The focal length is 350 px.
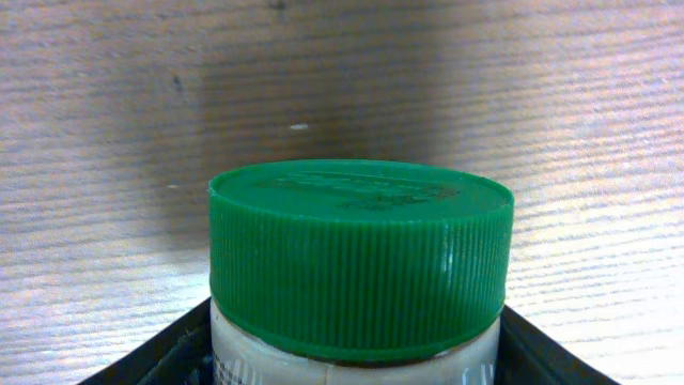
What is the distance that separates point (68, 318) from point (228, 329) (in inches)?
3.37

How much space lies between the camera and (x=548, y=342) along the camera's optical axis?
0.067m

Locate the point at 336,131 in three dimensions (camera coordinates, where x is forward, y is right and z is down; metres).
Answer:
(0.109, -0.003, -0.019)

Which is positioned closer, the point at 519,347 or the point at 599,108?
the point at 519,347

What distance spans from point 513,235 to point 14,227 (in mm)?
163

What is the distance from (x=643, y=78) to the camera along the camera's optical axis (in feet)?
0.378

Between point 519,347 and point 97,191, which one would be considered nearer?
point 519,347

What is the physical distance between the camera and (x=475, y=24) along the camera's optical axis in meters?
0.106

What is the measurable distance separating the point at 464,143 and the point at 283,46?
0.065m

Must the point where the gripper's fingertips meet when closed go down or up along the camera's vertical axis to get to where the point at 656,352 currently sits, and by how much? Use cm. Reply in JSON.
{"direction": "down", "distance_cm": 3.2}

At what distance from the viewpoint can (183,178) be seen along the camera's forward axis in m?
0.108

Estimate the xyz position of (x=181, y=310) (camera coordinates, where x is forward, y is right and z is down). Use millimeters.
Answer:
(118, -56, 40)

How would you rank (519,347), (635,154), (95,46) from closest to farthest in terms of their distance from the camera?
1. (519,347)
2. (95,46)
3. (635,154)

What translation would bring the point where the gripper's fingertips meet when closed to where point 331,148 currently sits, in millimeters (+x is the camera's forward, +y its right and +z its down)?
(15, -3, -48)

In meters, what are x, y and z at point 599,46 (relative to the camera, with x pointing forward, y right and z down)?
(0.111, 0.082, -0.047)

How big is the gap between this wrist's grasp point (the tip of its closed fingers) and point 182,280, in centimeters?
5.7

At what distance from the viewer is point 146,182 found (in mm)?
107

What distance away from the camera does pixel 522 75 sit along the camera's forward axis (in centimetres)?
11.1

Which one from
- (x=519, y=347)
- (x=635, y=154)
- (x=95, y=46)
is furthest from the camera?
(x=635, y=154)

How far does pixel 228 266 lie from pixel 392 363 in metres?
0.035

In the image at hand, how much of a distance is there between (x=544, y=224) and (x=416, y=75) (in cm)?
7.1

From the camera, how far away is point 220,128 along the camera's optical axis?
0.106 m

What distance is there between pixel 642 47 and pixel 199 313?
15.6cm

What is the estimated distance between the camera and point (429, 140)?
0.113 m

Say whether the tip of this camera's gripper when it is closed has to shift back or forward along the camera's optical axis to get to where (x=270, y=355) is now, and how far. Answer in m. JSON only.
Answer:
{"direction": "back", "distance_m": 0.033}

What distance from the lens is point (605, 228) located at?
0.127 meters
